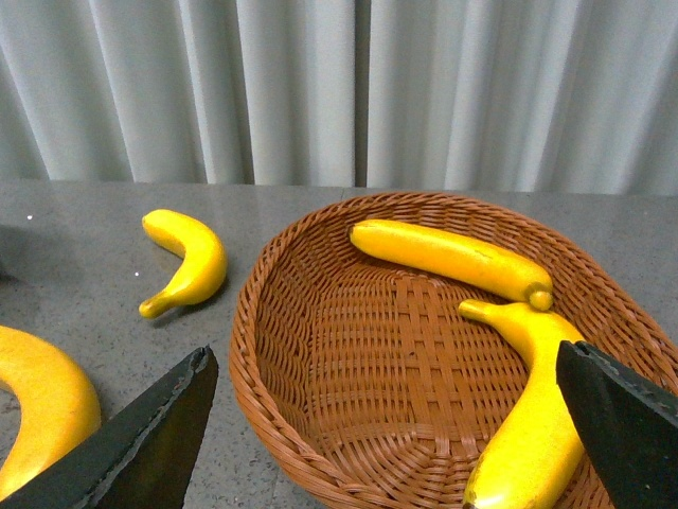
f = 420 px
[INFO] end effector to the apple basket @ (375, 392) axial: 12 cm
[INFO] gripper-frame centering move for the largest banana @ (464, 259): right: 10 cm, down: 11 cm
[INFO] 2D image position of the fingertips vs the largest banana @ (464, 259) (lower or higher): lower
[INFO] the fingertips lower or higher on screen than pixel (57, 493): higher
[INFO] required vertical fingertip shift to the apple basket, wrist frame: down: 15 cm
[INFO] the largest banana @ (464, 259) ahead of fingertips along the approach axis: 24 cm
